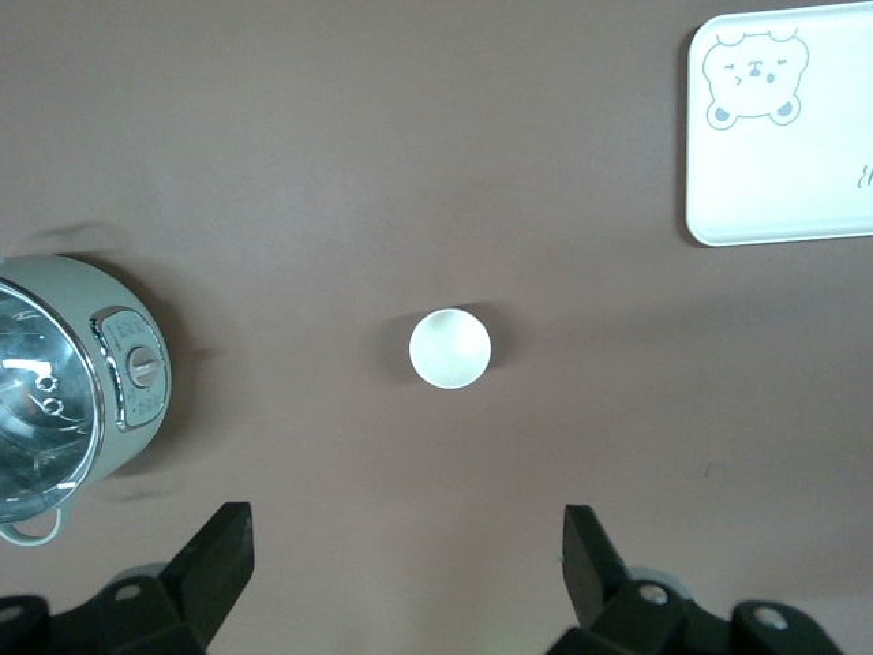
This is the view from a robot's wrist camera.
5cm wide hole, the cup pass or not
Format: JSON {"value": false}
Measure the cup located at column 450, row 348 to the tray located at column 778, row 205, straight line. [centimetres] Format: JSON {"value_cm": 37.2}
